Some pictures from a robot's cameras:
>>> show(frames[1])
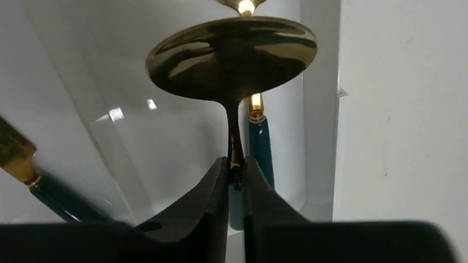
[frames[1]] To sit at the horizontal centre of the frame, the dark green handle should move right.
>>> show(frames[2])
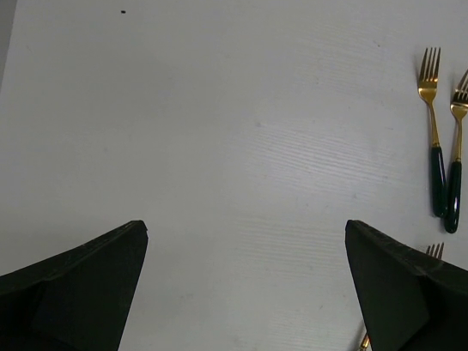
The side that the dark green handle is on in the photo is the right.
